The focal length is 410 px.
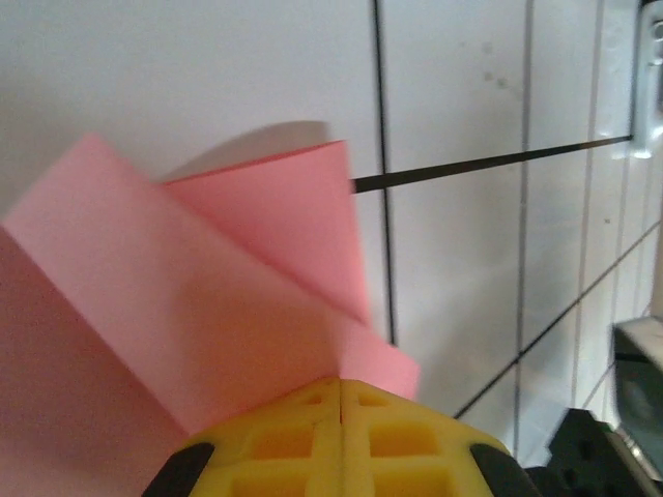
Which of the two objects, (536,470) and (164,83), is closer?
(164,83)

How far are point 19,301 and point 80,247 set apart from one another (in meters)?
0.011

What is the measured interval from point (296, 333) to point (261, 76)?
56 mm

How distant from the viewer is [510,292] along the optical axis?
0.190m

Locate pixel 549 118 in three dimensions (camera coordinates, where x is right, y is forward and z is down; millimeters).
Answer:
(107, 198, -65)

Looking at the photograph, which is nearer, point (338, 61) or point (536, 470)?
point (338, 61)

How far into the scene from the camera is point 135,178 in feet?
0.224

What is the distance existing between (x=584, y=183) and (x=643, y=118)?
119 millimetres

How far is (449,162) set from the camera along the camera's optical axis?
0.140m

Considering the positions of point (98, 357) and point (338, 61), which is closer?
point (98, 357)

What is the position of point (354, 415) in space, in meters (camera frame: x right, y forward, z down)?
(0.004, 0.073, 0.029)

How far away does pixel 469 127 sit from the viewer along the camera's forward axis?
147mm

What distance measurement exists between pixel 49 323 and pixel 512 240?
0.577 ft

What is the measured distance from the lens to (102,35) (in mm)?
65

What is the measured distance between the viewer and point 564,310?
0.826ft

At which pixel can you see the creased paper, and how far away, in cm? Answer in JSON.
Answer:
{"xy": [207, 290], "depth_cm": 7.7}

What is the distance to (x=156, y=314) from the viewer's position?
72mm

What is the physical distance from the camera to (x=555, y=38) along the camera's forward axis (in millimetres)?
192
